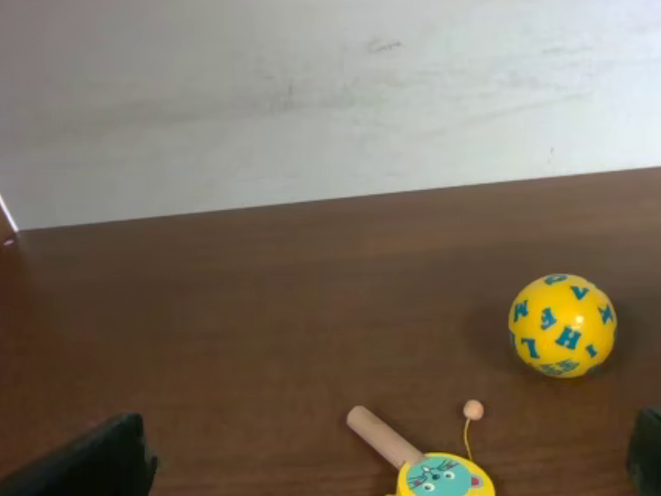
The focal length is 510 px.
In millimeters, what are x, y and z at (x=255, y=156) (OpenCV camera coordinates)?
(-90, -114, 649)

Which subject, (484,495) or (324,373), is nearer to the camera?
(484,495)

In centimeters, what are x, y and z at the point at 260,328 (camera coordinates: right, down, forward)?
(-5.8, 6.9, 44.0)

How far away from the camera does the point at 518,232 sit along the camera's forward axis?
1.636 ft

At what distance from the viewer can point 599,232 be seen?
46.9 centimetres

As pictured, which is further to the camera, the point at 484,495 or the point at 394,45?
the point at 394,45

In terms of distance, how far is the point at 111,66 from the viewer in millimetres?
628

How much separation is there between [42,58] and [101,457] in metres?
0.678

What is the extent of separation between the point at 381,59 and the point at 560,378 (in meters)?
0.406

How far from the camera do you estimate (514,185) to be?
594 mm

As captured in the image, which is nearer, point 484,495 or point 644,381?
point 484,495

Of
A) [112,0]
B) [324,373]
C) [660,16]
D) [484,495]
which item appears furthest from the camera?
[112,0]

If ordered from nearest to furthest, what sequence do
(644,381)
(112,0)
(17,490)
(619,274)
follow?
1. (17,490)
2. (644,381)
3. (619,274)
4. (112,0)

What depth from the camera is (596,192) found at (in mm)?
543

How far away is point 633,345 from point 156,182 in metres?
0.584

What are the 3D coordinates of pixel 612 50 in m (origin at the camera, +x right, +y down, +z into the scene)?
(0.314, -0.222, 0.529)

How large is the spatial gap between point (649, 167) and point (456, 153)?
239mm

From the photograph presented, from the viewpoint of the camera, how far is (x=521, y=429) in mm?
292

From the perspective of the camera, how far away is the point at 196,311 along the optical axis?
0.482m

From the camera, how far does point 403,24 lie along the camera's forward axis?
554 millimetres

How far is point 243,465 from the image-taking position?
0.318 m

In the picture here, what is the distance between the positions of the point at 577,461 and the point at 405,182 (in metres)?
0.425

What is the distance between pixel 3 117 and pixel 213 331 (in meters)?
0.446
